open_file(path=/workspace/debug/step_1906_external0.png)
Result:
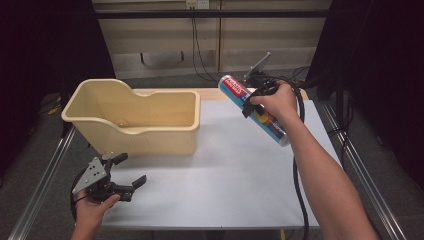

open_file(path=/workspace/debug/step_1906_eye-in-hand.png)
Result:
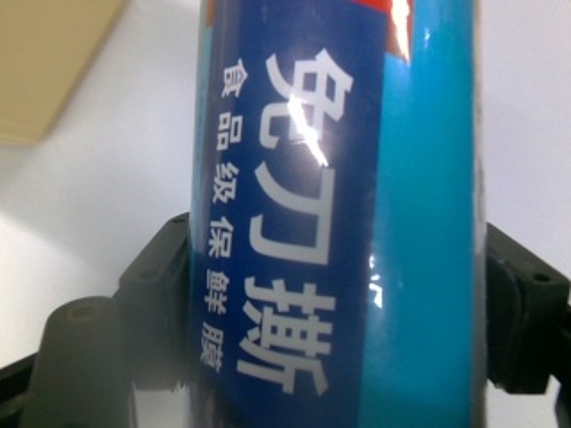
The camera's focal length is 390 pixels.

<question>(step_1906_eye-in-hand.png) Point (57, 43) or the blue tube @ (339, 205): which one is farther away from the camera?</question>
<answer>point (57, 43)</answer>
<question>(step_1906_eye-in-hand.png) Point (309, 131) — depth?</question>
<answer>5.9 cm</answer>
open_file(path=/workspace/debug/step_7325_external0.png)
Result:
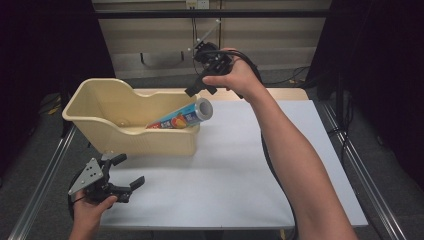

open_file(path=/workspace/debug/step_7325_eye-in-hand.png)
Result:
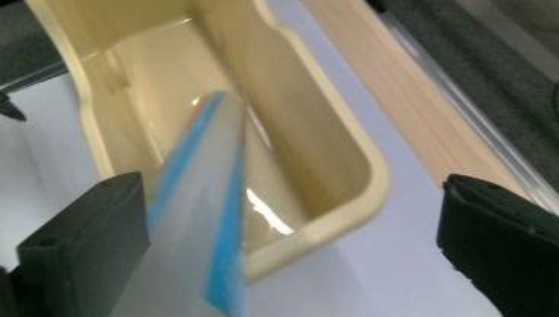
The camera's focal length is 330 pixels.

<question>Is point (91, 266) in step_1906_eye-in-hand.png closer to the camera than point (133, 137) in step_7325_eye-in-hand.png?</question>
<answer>yes</answer>
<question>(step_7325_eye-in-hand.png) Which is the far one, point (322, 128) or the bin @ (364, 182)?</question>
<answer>point (322, 128)</answer>
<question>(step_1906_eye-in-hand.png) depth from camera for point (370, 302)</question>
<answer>5.8 cm</answer>
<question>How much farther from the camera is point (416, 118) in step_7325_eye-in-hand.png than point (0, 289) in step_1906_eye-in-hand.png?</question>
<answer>17.7 cm</answer>
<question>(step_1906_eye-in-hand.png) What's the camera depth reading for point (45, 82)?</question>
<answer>22.8 cm</answer>
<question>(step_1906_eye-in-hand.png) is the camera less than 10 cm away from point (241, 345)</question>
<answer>yes</answer>
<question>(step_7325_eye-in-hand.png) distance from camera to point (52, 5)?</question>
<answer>24.8 cm</answer>
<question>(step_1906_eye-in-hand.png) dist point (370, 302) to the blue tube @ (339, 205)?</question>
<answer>1.5 cm</answer>
